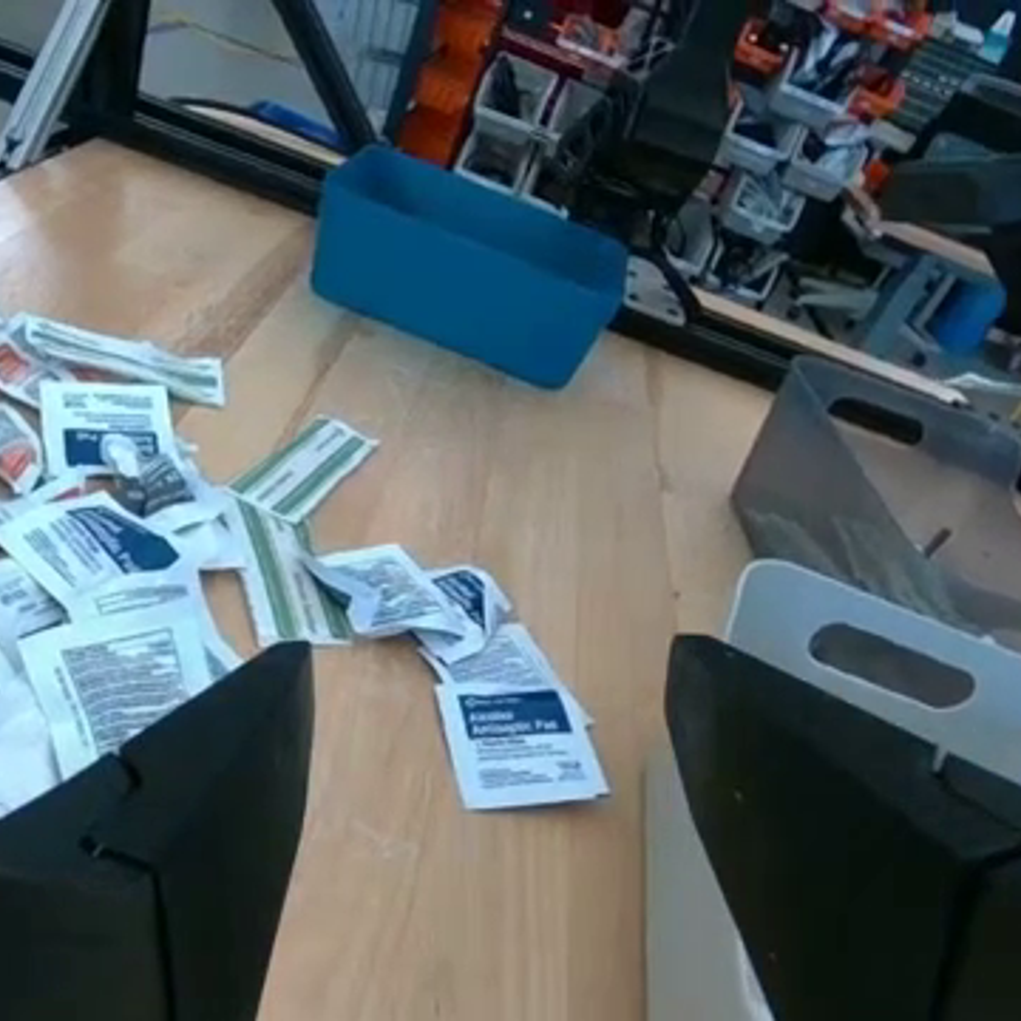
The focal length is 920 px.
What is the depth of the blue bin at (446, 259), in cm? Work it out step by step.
Actual size ≈ 17.4 cm
Edges: (323, 209), (604, 323)
Size in pixels = √((604 - 323)² + (323 - 209)²) = 303 px
Depth = focal length · actual size / size in pixels = 920 · 17.4 / 303 = 52.8 cm
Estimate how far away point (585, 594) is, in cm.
40.1
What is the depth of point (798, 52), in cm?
186.6
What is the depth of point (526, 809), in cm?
29.7
